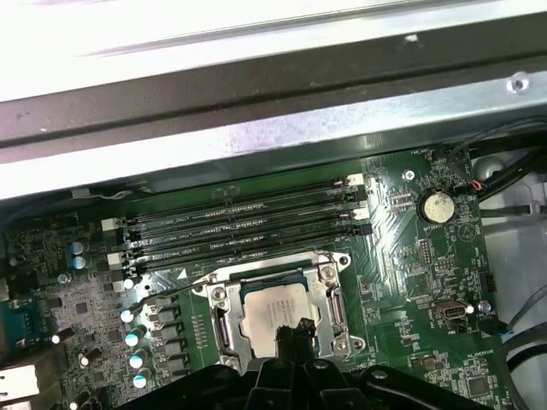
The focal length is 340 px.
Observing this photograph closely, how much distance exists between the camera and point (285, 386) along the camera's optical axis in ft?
0.31

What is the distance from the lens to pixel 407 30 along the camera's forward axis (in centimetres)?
6.9

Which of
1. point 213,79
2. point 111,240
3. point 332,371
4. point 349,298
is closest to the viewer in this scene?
point 213,79

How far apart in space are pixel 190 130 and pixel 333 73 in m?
0.03

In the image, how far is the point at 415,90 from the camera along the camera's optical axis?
2.74 inches

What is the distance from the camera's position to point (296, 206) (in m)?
0.22

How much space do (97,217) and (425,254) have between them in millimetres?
214

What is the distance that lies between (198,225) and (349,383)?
139mm

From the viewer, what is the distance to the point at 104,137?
0.07 meters

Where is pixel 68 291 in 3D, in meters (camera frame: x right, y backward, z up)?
(-0.130, -0.214, -0.052)

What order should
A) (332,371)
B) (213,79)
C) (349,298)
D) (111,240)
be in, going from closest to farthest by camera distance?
(213,79) → (332,371) → (111,240) → (349,298)

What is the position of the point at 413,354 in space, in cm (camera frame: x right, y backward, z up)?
(9.3, -22.3, -9.6)

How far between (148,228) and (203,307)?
61 millimetres

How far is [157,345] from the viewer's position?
216 mm

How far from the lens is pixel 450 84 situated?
2.76 inches

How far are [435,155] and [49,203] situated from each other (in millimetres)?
227

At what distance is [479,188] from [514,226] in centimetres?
6.6

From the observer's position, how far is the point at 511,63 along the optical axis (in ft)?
0.23

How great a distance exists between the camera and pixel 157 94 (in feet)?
0.22

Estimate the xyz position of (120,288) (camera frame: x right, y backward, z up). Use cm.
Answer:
(-9.5, -21.2, -5.0)

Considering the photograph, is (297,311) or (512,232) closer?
(297,311)

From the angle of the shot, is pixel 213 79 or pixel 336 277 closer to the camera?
pixel 213 79
